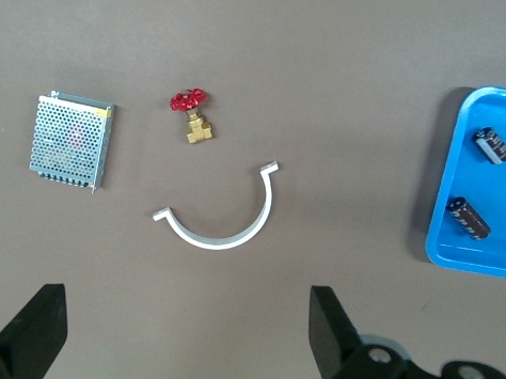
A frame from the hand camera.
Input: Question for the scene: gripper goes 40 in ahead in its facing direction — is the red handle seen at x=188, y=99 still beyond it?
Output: No.
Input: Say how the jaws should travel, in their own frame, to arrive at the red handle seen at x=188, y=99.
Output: Left by 1.0 in, up by 3.8 in and forward by 16.1 in.
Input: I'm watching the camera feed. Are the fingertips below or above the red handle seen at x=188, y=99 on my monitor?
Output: Below.
